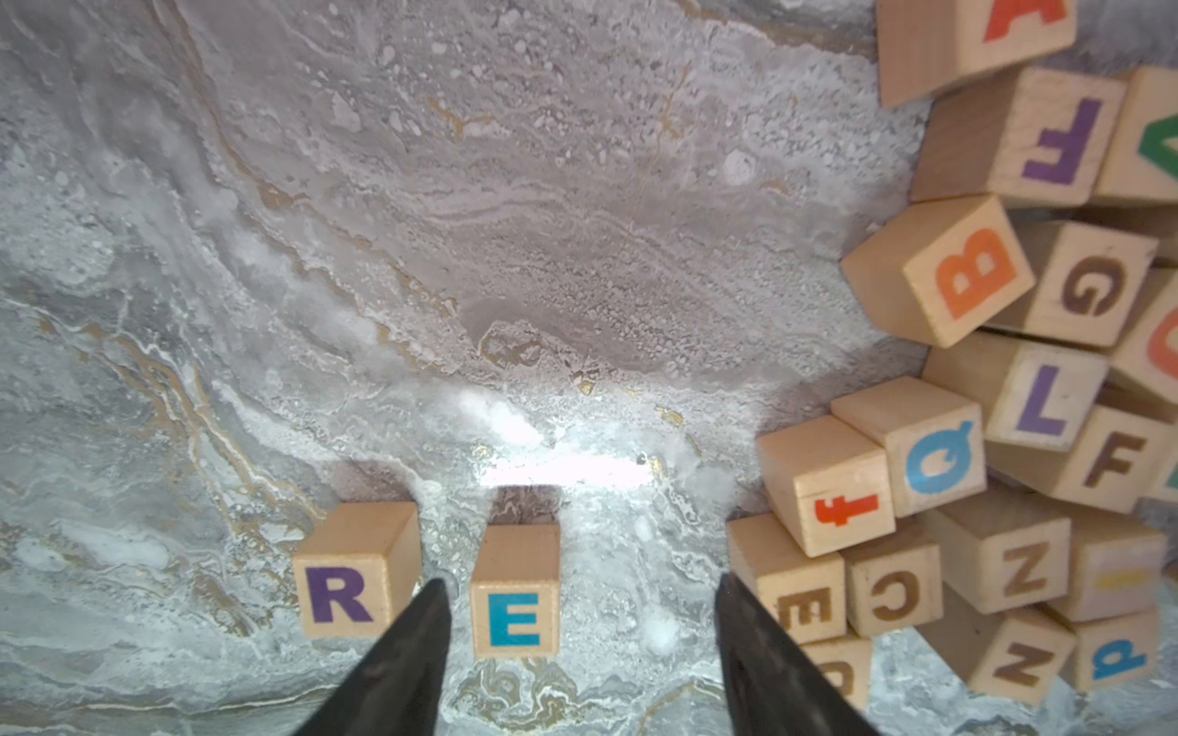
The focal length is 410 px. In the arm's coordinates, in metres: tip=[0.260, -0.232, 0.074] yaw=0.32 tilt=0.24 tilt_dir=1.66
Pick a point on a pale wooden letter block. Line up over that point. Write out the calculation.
Pale wooden letter block: at (358, 560)
Spot straight below the gripper: (575, 461)
Offset right in the image ≈ -0.070 m
Offset up in the image ≈ -0.016 m
Image right, in the arm's axes = (cos(yaw), sin(yaw)) = (cos(0.32), sin(0.32)) = (0.949, 0.315)
Image up, in the arm's axes = (-sin(yaw), cos(yaw)) = (-0.315, 0.949)
Move = offset right × image right + offset up × image up = -0.070 × (0.949, 0.315) + (-0.016) × (-0.315, 0.949) = (-0.061, -0.037) m
Goal = tip + move = (0.260, -0.232) + (-0.061, -0.037) = (0.199, -0.269) m
Distance to move = √((-0.061)² + (-0.037)²) = 0.071 m
Lined up to begin with (within 0.02 m)? 0.071 ≥ 0.02, so no
